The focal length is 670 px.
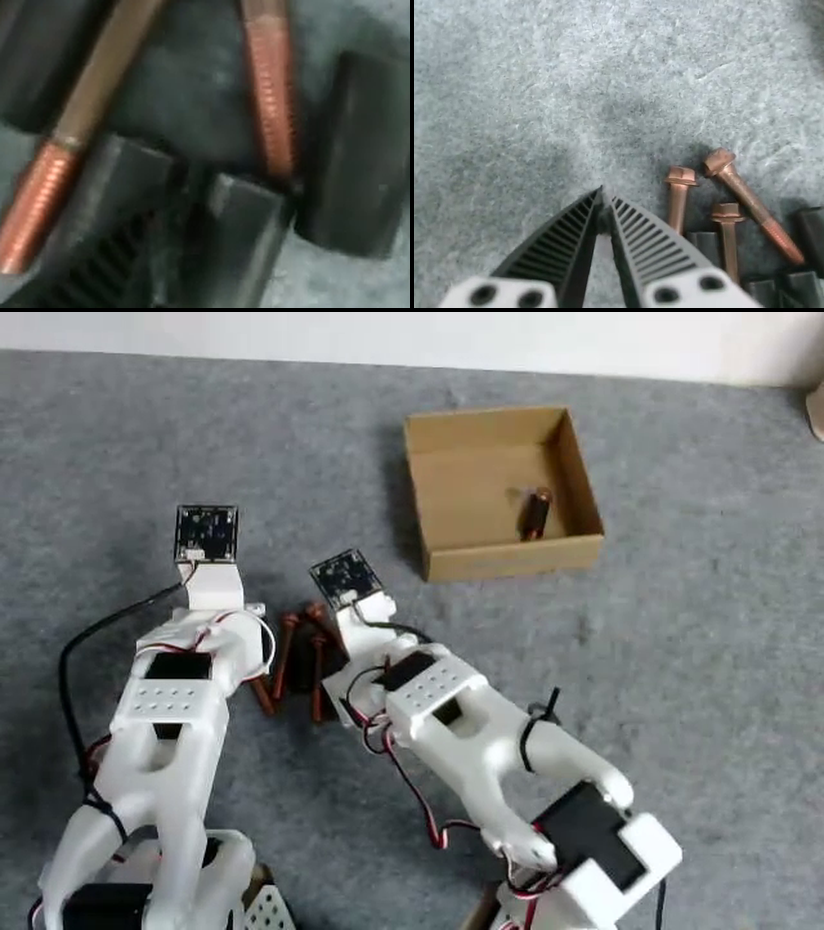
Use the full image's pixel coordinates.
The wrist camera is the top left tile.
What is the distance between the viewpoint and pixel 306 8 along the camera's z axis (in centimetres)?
12.3

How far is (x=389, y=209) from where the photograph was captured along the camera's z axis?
0.376 feet

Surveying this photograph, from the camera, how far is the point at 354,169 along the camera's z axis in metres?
0.114

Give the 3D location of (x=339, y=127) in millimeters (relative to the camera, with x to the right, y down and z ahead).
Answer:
(23, -5, 114)

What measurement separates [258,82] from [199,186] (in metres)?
0.024

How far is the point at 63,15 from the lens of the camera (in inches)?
4.59

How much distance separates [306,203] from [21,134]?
57 millimetres

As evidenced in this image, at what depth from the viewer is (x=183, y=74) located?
0.128 metres

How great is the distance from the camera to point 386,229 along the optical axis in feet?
0.377

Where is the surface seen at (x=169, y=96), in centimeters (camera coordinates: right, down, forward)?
(-0.7, -1.1, 12.8)

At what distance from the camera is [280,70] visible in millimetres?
119

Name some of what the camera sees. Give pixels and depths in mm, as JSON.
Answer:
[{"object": "sleeve", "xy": [222, 274], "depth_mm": 118}]

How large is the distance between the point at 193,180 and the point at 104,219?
1.9cm

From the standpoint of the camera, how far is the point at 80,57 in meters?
0.122
